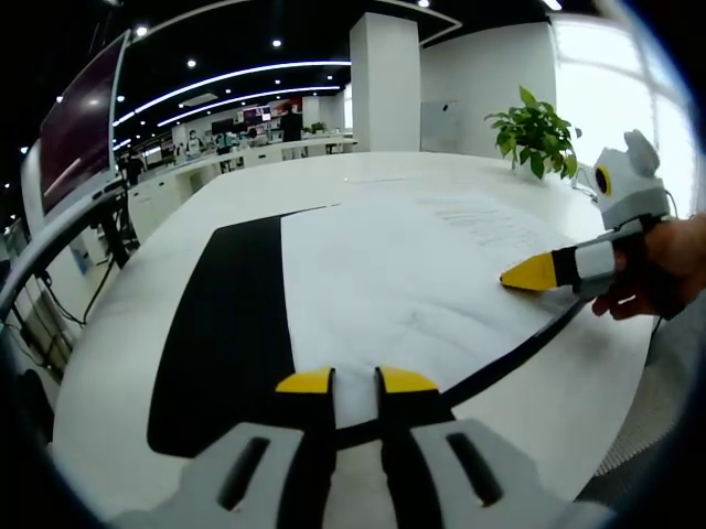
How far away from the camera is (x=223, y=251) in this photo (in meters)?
0.25

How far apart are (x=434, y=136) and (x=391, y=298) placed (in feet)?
12.15

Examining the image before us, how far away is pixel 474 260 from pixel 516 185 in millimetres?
553

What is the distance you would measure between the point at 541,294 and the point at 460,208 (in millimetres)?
196

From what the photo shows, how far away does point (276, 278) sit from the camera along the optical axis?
0.20 metres

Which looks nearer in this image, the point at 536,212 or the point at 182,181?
the point at 536,212

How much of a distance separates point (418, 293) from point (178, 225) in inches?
17.81

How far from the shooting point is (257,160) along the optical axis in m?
1.96

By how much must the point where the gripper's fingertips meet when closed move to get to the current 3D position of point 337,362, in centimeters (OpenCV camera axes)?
(-1.4, -0.1, 1.2)

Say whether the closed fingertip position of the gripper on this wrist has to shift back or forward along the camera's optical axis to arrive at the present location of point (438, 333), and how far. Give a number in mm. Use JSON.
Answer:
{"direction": "forward", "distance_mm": 22}

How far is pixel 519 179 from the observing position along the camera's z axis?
653mm

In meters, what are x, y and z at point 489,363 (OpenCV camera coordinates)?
(0.080, 0.059, 0.113)

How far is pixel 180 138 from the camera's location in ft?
14.02

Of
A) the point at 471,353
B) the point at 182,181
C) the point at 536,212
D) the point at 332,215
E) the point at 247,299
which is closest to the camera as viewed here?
the point at 471,353

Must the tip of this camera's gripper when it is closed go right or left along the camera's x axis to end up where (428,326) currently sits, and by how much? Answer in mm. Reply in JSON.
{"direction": "right", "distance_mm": 44}

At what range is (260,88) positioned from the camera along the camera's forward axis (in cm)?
465.5

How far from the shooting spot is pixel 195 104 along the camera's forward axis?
157.09 inches

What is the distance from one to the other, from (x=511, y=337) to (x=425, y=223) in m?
0.18

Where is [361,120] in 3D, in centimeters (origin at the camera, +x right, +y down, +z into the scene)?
(7.8, -183.3, 256.3)

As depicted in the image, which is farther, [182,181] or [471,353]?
[182,181]

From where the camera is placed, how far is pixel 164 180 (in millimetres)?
1642

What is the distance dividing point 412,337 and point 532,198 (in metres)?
0.54

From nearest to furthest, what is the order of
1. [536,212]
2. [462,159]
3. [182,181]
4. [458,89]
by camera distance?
[536,212]
[462,159]
[182,181]
[458,89]

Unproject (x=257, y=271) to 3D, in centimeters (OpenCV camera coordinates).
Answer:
(-9.5, 0.7, 21.2)

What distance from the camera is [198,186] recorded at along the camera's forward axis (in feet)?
7.81

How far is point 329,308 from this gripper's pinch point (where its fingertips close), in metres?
0.06
